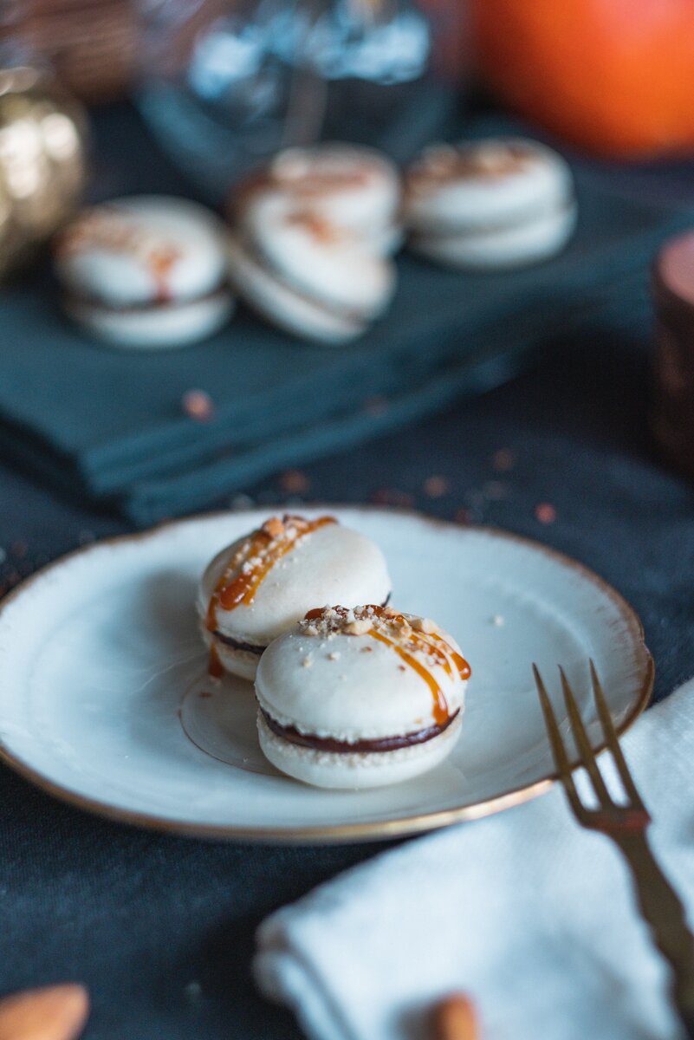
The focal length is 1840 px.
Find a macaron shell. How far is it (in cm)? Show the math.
Position in the image: (349, 686)
Edges: (256, 676), (462, 698)
Size in the image = √((462 − 256)² + (698 − 676)²) = 207 px
Real size ≈ 4.4 cm
Distance from the camera = focal length × real size ÷ size in the image = 1840 × 4.4 ÷ 207 = 39.1 cm
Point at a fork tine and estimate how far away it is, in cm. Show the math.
Position in the image: (613, 740)
Edges: (590, 659), (637, 808)
Size in the image = √((637 − 590)² + (808 − 659)²) = 156 px
Real size ≈ 3.3 cm
Distance from the camera = focal length × real size ÷ size in the image = 1840 × 3.3 ÷ 156 = 38.9 cm
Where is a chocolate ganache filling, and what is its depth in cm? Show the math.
Position in the image: (356, 744)
Edges: (269, 727), (446, 729)
Size in the image = √((446 − 269)² + (729 − 727)²) = 177 px
Real size ≈ 3.7 cm
Distance from the camera = focal length × real size ÷ size in the image = 1840 × 3.7 ÷ 177 = 38.5 cm
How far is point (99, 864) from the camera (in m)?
0.400
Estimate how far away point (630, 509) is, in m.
0.548
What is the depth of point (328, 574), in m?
0.432
